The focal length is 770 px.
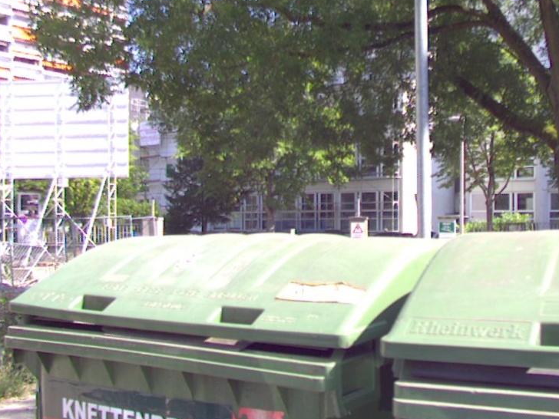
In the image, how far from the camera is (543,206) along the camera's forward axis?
162 centimetres

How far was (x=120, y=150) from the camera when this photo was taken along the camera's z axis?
27.7 metres

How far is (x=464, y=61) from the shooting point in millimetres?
14053

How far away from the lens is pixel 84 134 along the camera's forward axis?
28.1 meters

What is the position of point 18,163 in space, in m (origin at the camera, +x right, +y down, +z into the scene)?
(-9.44, -1.63, 28.65)

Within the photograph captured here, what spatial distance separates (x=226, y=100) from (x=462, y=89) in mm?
7782

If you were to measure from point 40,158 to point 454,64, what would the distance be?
18.0 metres

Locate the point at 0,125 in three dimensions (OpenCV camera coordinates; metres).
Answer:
(-11.81, -3.46, 33.54)

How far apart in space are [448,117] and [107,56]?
1274 cm

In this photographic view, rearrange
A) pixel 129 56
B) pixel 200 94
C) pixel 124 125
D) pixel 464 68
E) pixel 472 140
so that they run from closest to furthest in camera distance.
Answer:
1. pixel 129 56
2. pixel 200 94
3. pixel 464 68
4. pixel 472 140
5. pixel 124 125

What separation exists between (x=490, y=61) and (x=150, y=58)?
23.2 ft

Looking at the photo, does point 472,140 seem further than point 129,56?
Yes

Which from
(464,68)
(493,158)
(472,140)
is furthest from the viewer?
(493,158)

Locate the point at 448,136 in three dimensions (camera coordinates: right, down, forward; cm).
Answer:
(453, -188, 2017)

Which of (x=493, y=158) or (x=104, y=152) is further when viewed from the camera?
(x=493, y=158)

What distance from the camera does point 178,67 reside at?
1074cm

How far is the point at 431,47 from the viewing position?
603 centimetres

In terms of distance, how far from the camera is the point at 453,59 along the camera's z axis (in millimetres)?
15055

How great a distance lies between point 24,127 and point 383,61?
18492mm

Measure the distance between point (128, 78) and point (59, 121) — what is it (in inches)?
751

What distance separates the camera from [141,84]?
10.6 meters

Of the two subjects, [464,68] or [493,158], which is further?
[493,158]

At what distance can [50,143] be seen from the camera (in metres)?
28.4
